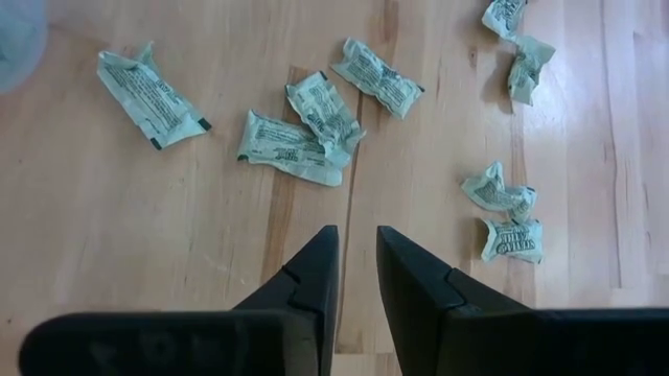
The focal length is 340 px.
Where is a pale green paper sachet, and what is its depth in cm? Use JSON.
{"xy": [317, 102], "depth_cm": 19.0}
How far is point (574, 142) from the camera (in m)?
0.263
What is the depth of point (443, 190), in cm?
21.7
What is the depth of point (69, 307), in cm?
14.5
